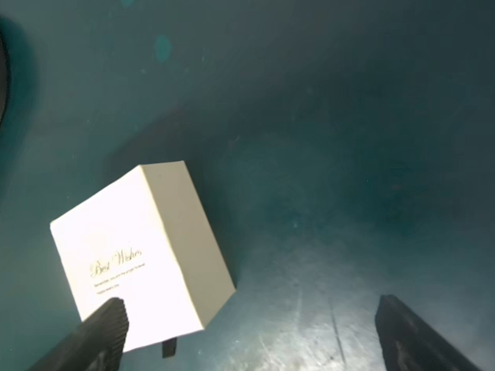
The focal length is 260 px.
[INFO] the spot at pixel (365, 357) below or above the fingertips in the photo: Below
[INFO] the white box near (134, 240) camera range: 5.4 inches
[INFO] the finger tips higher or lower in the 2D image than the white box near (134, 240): Lower
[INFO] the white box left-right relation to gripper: Left
